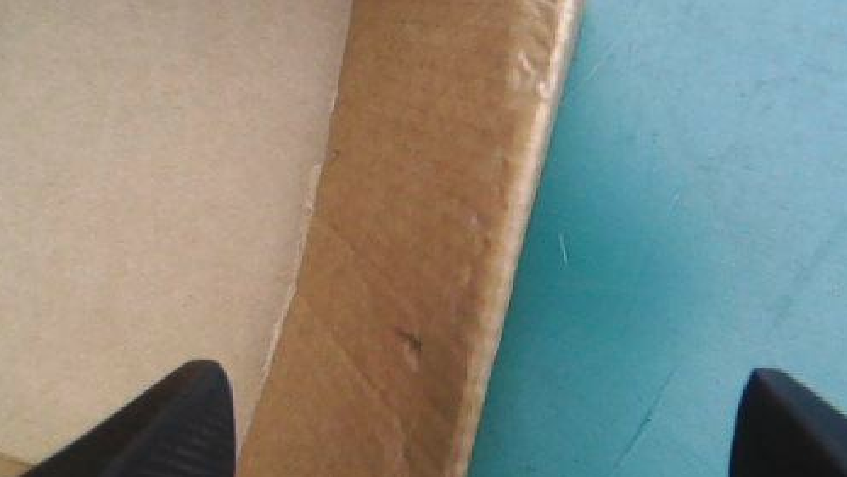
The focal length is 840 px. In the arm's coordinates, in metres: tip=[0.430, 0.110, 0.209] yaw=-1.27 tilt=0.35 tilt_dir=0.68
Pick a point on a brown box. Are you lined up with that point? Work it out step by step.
Brown box: pixel (140, 141)
Spot straight below the gripper: (492, 402)
Offset right in the picture ≈ -0.119 m
Offset up in the picture ≈ 0.043 m
Picture right, in the arm's axes = (cos(yaw), sin(yaw)) = (cos(-1.27), sin(-1.27)) = (0.296, -0.955)
Picture up, in the arm's axes = (-sin(yaw), cos(yaw)) = (0.955, 0.296)
Move = offset right * picture right + offset up * picture up = -0.119 * (0.296, -0.955) + 0.043 * (0.955, 0.296) = (0.006, 0.126) m
Goal = tip + move = (0.430, 0.110) + (0.006, 0.126) = (0.436, 0.236) m
Distance to move = sqrt(0.006^2 + 0.126^2) = 0.126 m
Lined up (within 0.02 m)? 0.126 >= 0.02, so no
